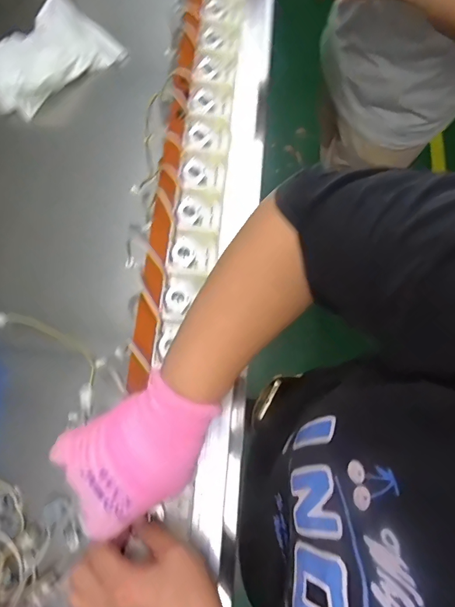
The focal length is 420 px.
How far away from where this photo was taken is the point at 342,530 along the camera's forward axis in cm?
23.5

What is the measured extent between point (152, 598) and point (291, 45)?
161.2 centimetres

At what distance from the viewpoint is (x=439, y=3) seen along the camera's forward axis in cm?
50.0

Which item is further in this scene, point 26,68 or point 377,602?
point 26,68

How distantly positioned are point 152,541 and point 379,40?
0.761 m

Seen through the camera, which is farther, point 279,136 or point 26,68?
point 279,136

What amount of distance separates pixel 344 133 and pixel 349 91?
0.093m

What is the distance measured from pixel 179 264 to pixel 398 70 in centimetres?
54.9

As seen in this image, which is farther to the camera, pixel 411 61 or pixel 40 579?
pixel 411 61

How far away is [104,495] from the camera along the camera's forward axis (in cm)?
28.0

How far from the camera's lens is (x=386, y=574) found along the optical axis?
0.699 feet

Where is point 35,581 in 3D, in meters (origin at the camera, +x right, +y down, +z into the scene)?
(-0.207, 0.299, 0.448)

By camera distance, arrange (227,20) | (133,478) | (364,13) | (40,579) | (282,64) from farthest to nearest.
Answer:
(282,64), (364,13), (227,20), (40,579), (133,478)

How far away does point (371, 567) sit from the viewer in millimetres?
220

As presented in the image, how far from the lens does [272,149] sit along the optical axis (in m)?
1.537

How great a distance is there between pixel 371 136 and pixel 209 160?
0.511 meters

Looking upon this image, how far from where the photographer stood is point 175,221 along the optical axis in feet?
1.445

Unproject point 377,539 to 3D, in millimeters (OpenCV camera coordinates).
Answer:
(78, 122, 217)

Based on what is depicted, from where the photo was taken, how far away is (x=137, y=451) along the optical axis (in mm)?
291

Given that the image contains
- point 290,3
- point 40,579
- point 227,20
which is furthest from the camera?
point 290,3

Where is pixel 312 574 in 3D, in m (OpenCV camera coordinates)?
(0.050, 0.160, 0.246)

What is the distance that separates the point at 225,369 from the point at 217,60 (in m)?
0.418

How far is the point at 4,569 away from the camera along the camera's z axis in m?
0.447
